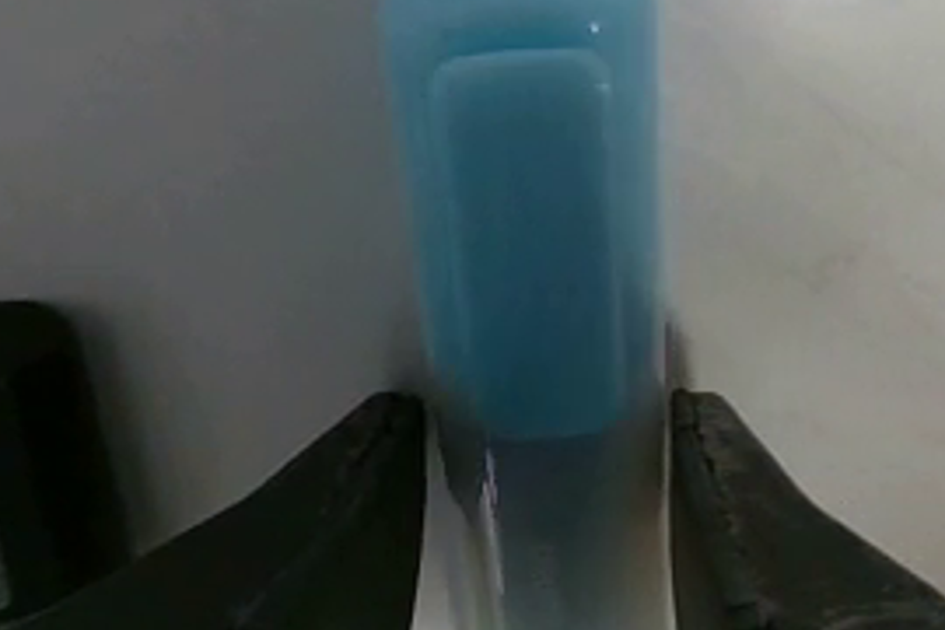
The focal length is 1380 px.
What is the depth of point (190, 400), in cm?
14.2
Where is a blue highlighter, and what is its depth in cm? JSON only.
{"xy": [519, 40], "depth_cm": 11.0}
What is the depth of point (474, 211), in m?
0.118
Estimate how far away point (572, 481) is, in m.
0.138
